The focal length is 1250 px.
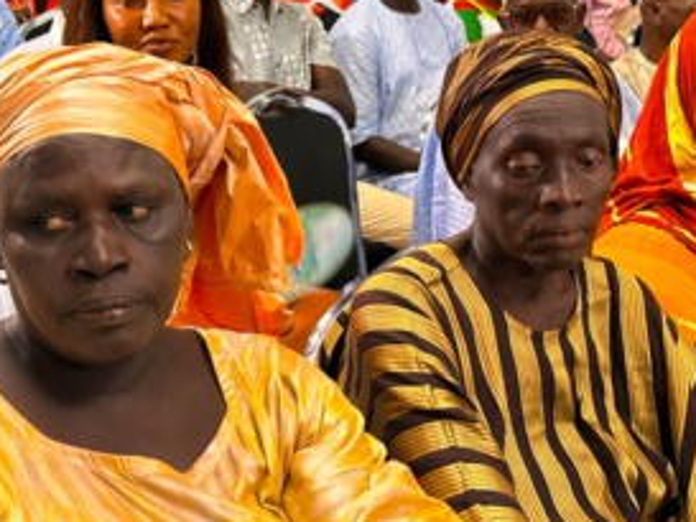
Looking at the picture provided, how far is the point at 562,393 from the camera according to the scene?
1754mm

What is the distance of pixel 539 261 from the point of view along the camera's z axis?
1.75 m

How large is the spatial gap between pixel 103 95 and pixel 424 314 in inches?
23.2

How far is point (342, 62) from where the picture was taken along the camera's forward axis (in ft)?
15.7

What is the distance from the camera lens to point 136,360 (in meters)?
1.35

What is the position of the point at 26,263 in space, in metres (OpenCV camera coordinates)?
(-0.33, 0.00, 1.26)

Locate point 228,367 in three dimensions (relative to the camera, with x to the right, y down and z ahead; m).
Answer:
(-0.14, 0.12, 1.43)

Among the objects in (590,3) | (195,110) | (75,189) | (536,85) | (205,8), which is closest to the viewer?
(75,189)

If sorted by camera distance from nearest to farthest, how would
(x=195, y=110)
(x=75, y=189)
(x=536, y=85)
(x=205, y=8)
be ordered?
(x=75, y=189) → (x=195, y=110) → (x=536, y=85) → (x=205, y=8)

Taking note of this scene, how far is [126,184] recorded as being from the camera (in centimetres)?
127

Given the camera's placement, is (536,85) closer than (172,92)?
No

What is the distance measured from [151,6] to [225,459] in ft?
5.52

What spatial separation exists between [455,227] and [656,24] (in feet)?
5.39

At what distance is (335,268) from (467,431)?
1403mm

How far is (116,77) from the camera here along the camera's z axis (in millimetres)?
1349

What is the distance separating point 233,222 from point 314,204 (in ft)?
4.21

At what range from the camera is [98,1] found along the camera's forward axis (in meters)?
2.88

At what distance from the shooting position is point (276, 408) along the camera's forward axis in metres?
1.42

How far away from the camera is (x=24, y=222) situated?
49.6 inches

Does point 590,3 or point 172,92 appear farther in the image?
point 590,3

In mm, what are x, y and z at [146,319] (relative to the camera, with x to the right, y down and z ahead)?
(-208, 61, 1285)

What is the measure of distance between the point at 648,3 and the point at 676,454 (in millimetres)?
2905

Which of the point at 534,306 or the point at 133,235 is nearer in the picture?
the point at 133,235
